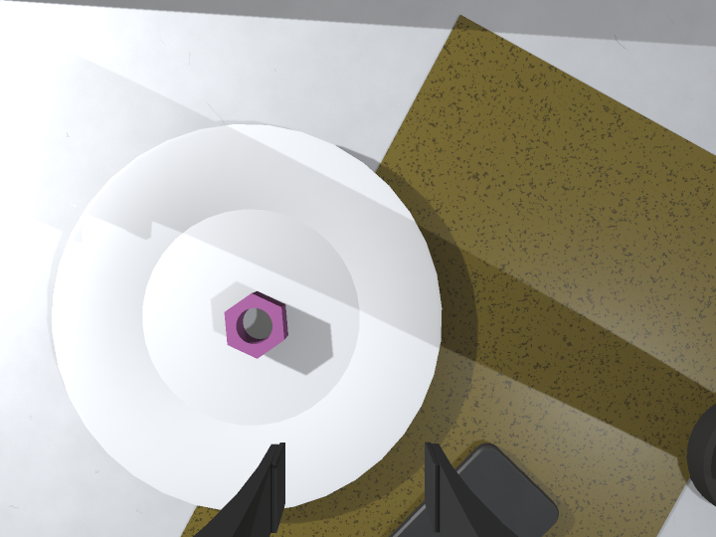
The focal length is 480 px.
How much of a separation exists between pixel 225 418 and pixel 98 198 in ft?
0.577

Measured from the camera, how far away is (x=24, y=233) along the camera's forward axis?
34.6 centimetres

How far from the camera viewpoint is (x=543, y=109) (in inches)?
13.61

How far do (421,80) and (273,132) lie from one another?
112 millimetres

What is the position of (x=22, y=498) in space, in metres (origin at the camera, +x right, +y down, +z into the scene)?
(-0.244, 0.168, 0.351)

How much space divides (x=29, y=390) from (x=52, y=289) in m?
0.075

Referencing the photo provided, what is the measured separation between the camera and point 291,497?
1.103ft

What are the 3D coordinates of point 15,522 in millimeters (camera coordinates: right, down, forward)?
(-250, 185, 351)

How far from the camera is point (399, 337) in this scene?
1.108 feet

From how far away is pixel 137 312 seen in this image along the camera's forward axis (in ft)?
1.122

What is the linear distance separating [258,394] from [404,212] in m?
0.166

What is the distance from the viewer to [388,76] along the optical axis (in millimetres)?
345

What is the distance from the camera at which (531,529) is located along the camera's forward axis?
34.6 centimetres

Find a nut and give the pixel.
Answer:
(241, 334)

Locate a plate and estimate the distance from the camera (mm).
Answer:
(208, 257), 342 mm

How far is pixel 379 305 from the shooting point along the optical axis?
0.340m
